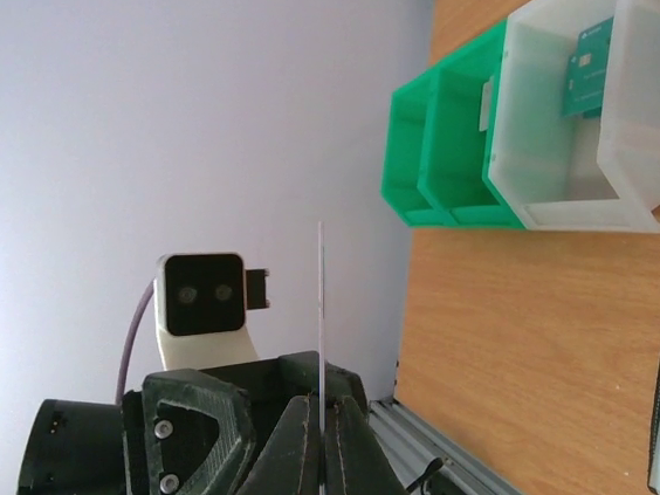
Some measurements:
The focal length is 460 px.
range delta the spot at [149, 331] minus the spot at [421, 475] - 8.4 cm
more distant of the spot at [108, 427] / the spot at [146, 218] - The spot at [146, 218]
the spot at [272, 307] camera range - 71.8 cm
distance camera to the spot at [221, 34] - 68.4 cm
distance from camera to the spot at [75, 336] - 62.7 cm
